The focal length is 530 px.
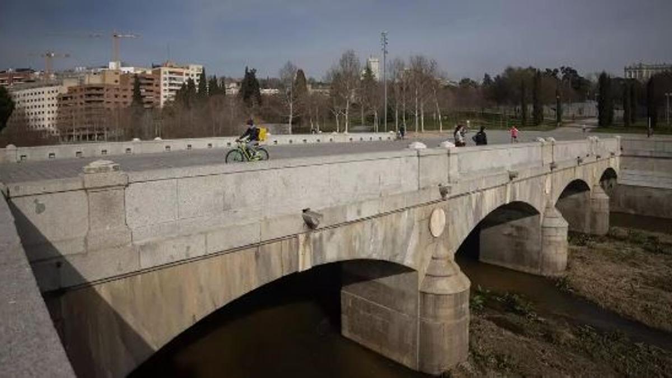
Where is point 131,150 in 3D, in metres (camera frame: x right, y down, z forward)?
(-8.54, -1.61, 22.17)

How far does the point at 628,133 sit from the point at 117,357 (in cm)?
6005

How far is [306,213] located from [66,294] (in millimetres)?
4254

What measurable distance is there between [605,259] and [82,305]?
2278 centimetres

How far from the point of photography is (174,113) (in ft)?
210

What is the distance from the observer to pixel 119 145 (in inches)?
853

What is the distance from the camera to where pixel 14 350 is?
8.34ft

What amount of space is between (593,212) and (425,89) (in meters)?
41.5

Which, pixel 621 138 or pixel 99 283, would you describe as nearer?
pixel 99 283

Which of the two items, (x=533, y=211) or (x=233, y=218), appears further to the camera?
(x=533, y=211)

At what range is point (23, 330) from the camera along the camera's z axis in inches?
108

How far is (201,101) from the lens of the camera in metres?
64.9

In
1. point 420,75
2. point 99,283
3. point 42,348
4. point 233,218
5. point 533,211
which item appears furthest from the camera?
point 420,75

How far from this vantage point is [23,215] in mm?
5824

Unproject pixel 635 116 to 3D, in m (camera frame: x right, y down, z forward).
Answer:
(38.01, -9.25, 67.50)

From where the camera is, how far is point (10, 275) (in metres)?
3.47

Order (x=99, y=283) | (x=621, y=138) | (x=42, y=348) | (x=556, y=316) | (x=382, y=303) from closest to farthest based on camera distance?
(x=42, y=348)
(x=99, y=283)
(x=382, y=303)
(x=556, y=316)
(x=621, y=138)

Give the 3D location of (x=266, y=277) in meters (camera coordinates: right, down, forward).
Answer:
(-1.14, 1.45, 8.73)

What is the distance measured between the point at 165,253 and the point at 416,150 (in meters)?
7.20

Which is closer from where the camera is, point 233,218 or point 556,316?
point 233,218

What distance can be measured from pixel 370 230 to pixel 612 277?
14.2 meters

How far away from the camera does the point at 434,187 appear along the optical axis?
13219mm

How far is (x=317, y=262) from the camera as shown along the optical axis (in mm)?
9875
